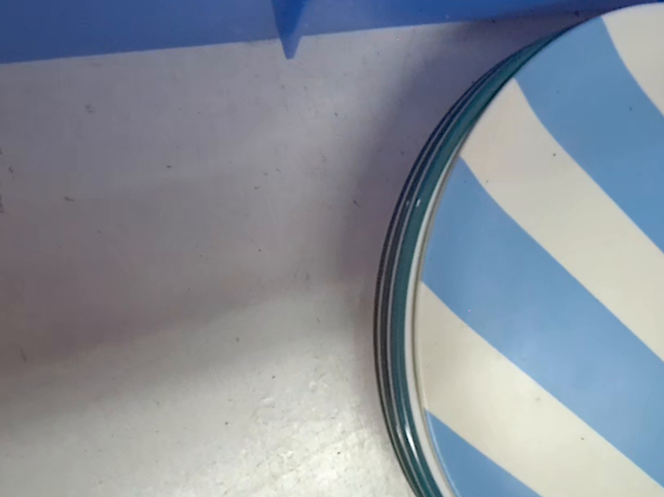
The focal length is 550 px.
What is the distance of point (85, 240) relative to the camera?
179mm

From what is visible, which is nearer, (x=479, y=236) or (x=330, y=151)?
(x=479, y=236)

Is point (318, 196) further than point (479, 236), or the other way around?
point (318, 196)

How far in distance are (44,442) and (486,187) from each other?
14.8cm

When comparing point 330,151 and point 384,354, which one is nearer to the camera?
point 384,354

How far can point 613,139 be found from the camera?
0.572 ft

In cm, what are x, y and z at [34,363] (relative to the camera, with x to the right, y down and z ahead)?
(-8.2, 3.2, 17.7)

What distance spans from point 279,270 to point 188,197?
3.4 cm

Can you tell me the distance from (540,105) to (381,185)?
59mm

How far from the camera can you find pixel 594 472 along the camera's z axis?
0.175m

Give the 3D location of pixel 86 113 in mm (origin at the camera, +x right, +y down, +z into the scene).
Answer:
(-67, -35, 178)

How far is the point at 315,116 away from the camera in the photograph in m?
0.190

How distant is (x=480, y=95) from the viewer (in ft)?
0.541

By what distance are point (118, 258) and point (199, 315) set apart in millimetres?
27

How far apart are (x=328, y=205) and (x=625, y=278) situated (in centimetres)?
10.6

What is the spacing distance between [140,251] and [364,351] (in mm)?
76

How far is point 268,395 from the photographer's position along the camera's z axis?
18.9 centimetres

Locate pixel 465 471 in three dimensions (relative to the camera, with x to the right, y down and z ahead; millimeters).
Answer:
(42, 66, 165)

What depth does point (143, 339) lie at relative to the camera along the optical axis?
18.2 centimetres

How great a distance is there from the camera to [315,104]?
0.622ft

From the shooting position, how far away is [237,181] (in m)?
0.186
